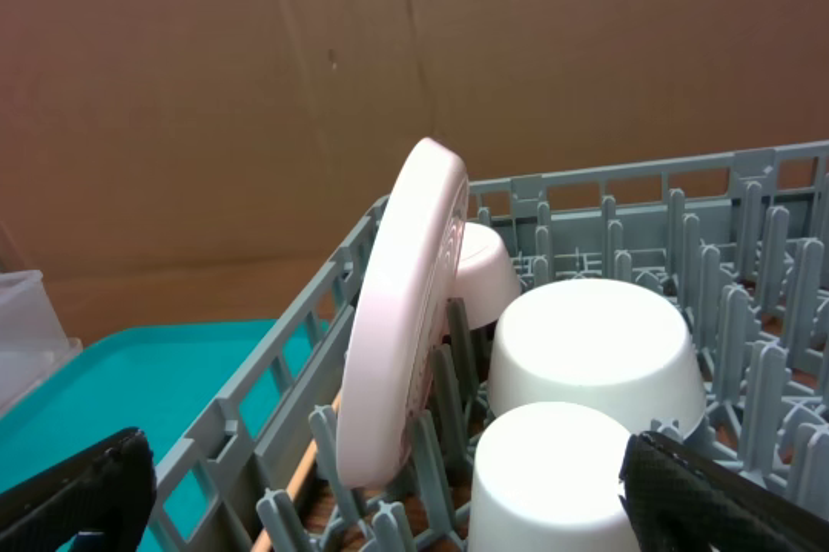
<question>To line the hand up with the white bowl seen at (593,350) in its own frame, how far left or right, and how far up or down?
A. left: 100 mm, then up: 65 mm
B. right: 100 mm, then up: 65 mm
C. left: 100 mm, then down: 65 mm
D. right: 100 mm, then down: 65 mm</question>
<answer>D</answer>
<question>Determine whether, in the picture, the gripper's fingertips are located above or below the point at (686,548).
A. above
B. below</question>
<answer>A</answer>
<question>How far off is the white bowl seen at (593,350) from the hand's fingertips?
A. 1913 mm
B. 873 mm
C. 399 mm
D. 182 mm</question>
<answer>D</answer>
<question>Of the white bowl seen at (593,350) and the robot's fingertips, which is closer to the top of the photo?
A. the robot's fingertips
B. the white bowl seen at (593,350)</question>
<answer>B</answer>
